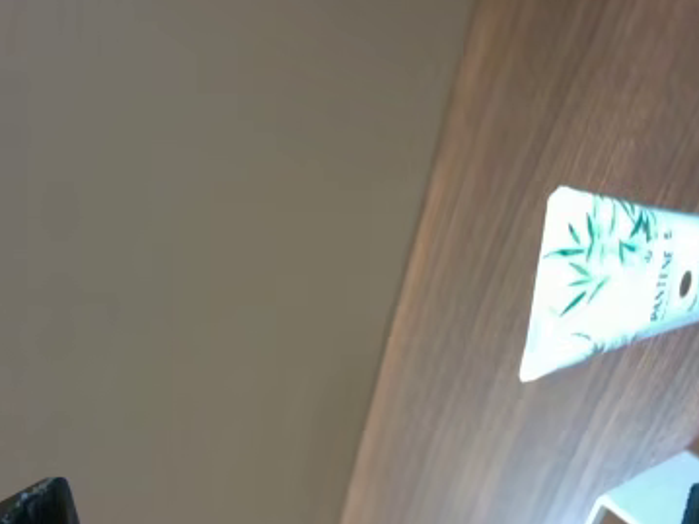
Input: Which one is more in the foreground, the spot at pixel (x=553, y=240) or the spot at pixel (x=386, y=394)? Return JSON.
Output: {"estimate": "spot at pixel (x=553, y=240)"}
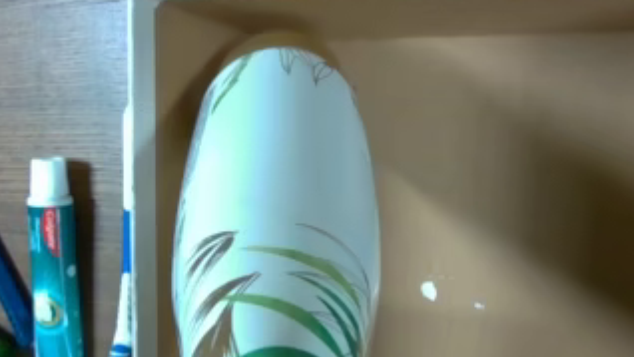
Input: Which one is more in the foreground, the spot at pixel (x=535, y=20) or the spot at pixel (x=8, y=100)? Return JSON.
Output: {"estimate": "spot at pixel (x=535, y=20)"}
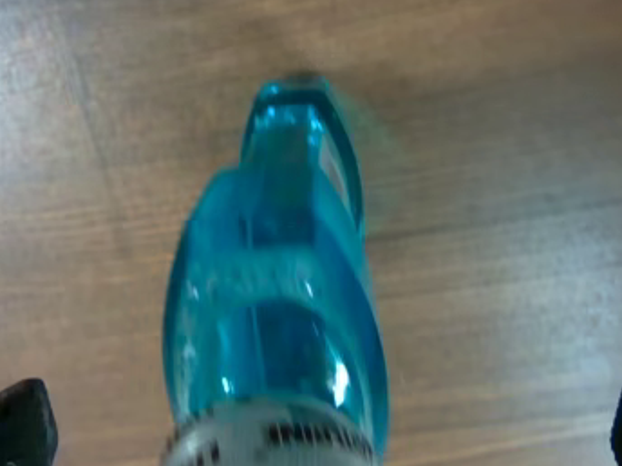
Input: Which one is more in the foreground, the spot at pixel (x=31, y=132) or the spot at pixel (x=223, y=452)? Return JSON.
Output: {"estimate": "spot at pixel (x=223, y=452)"}
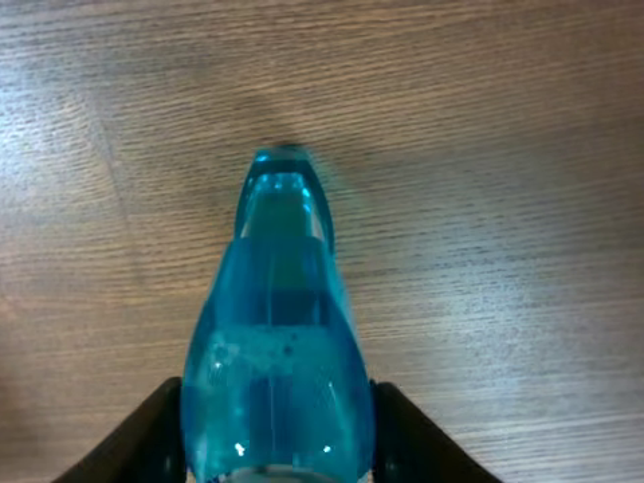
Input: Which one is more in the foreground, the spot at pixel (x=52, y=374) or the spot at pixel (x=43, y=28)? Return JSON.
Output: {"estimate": "spot at pixel (x=43, y=28)"}
